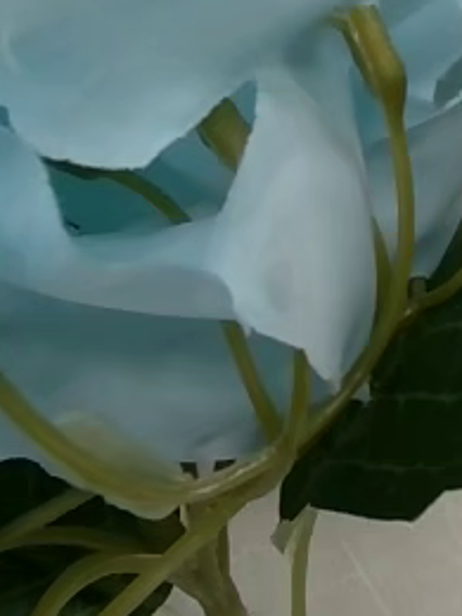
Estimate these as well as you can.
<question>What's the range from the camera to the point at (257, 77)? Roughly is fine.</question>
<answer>approximately 0.07 m</answer>
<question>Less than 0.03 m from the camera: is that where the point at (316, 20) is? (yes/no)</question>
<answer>no</answer>
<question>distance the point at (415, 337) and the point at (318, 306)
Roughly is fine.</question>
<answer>approximately 0.02 m</answer>
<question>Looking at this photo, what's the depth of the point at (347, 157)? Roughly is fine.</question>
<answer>approximately 0.07 m</answer>
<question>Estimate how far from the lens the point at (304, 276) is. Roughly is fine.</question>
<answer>approximately 0.07 m</answer>
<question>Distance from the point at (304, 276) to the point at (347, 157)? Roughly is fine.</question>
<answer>approximately 0.01 m</answer>
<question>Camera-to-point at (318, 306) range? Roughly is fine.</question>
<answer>approximately 0.07 m</answer>
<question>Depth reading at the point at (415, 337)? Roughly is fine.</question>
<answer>approximately 0.09 m</answer>
